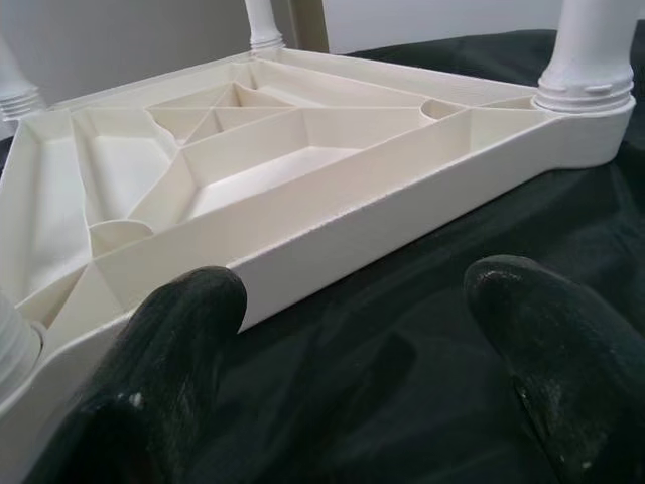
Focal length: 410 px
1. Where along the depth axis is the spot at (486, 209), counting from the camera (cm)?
about 18.7 cm
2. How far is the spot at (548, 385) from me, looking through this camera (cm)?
about 7.0 cm
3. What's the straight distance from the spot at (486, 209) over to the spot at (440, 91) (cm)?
about 10.6 cm
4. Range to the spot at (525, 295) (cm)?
about 7.8 cm
